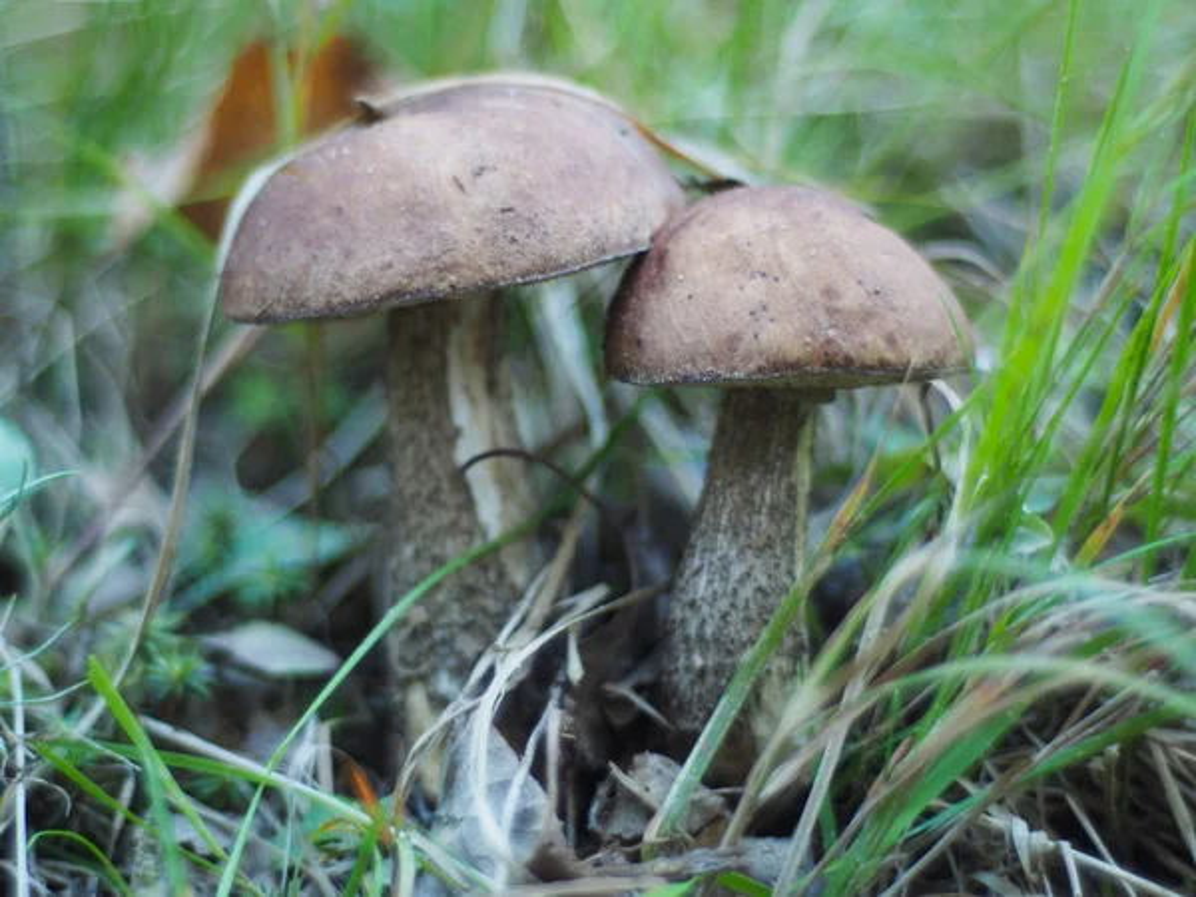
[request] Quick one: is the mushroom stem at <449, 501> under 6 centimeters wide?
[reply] Yes.
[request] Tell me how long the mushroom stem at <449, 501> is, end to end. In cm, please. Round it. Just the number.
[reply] 9
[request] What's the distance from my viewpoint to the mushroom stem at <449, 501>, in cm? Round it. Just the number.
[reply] 26
